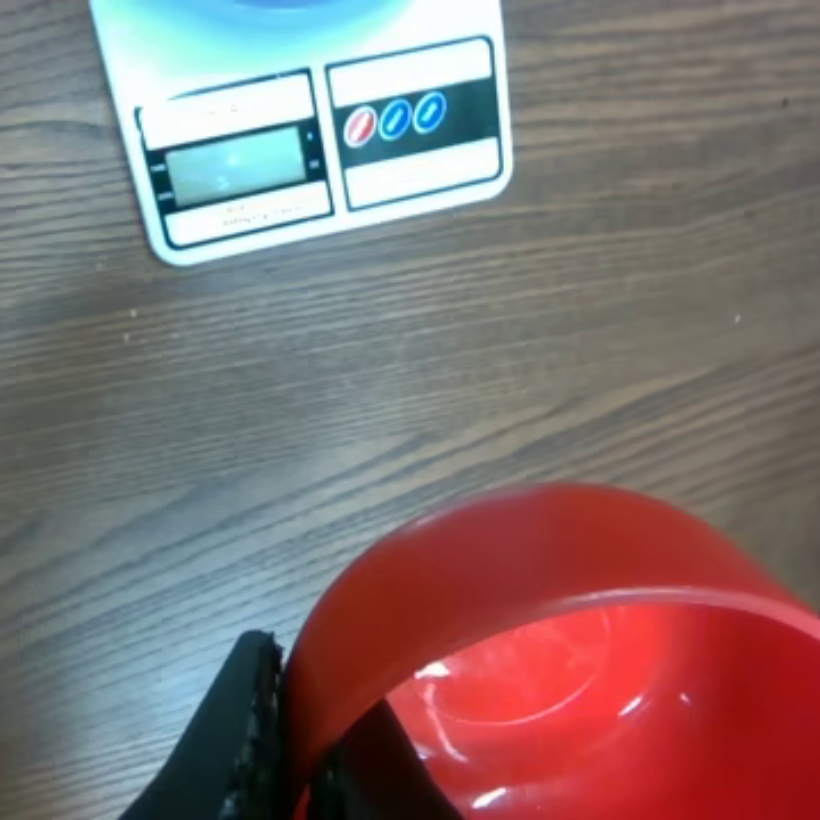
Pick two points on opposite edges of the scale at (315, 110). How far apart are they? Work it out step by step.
Physical size ≈ 15.0 cm
Edge pixels: (124, 134), (506, 104)
Apparent size = √((506 − 124)² + (134 − 104)²) = 383 px
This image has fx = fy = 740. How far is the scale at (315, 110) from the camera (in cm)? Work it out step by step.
Depth = focal length × physical size / apparent size = 740 × 15.0 / 383 = 29.0 cm
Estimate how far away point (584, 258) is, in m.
0.338
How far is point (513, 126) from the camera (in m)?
0.318
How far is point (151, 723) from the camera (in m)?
0.354
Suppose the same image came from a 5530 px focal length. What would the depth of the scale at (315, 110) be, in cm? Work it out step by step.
Depth = focal length × physical size / apparent size = 5530 × 15.0 / 383 = 216.6 cm
